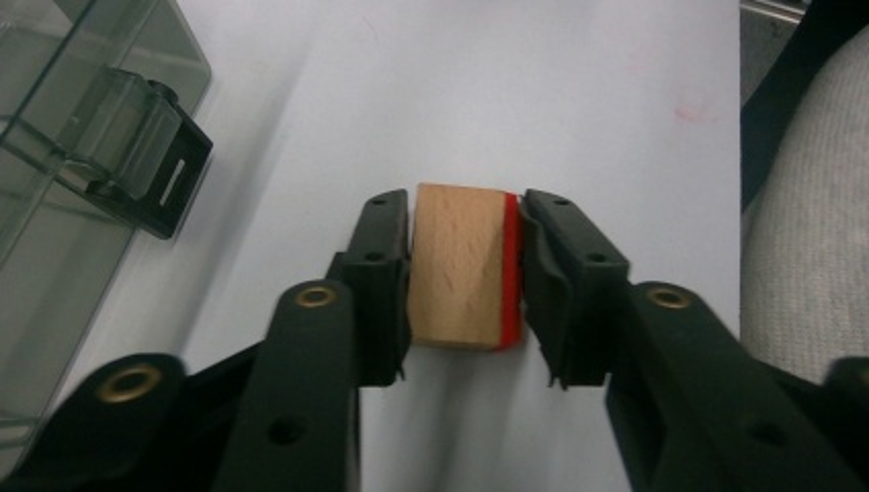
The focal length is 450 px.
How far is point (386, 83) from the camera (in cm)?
12.9
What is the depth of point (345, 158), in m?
0.120
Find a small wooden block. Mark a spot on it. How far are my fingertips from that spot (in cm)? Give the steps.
Where the fingertips would meet: at (474, 254), depth ≈ 11.2 cm
Small wooden block: at (462, 302), depth ≈ 9.2 cm
Forward = object depth - fingertip depth = 9.2 - 11.2 = -2.0 cm
Right of the fingertips ≈ -0.4 cm
Down from the fingertips ≈ 1.0 cm
Total distance = √(forward² + right² + down²) = √((-2.0)² + (-0.4)² + 1.0²) = 2.3 cm
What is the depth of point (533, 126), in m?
0.128
